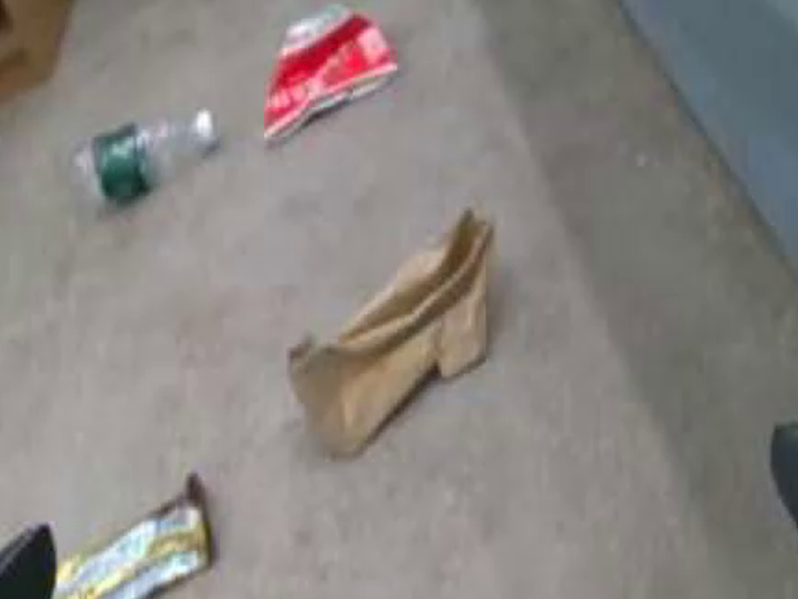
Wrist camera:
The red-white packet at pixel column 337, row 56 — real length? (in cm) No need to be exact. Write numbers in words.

Fourteen centimetres

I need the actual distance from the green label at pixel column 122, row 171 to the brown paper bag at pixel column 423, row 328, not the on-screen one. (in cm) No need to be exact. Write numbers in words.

Fifty-three centimetres

